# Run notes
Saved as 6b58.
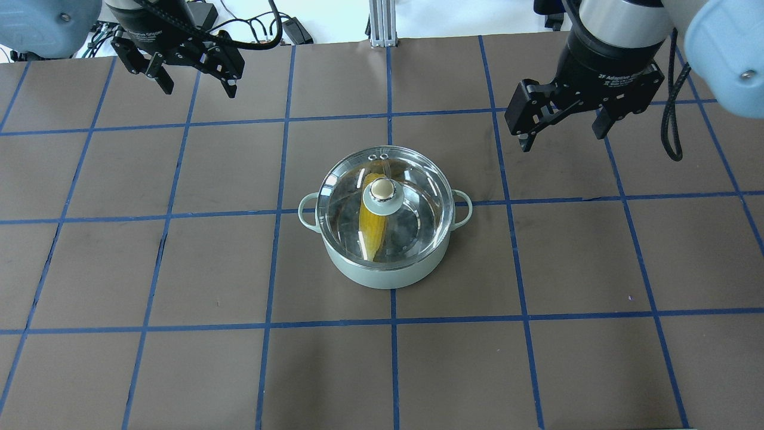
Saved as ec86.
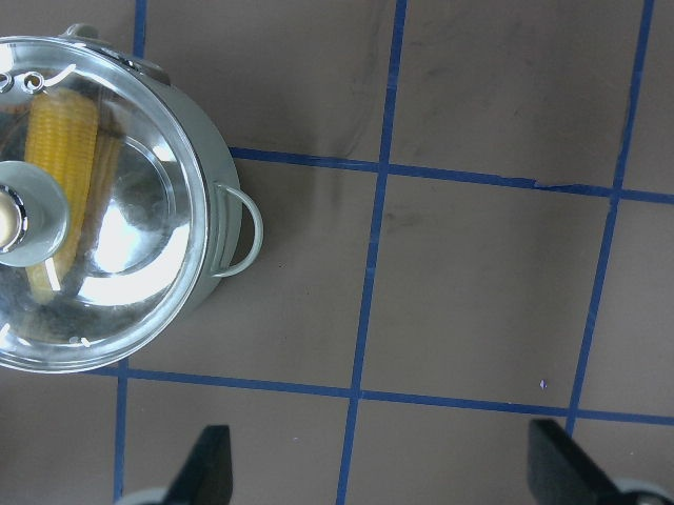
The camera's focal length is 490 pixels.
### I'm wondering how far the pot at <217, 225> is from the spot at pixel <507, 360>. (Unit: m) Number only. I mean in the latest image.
0.334

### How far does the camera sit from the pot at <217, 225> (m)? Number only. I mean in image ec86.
0.365

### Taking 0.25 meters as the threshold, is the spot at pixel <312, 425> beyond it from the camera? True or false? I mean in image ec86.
true

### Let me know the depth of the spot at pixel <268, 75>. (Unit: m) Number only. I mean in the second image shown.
0.462

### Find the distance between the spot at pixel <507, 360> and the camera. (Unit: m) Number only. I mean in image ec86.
0.514

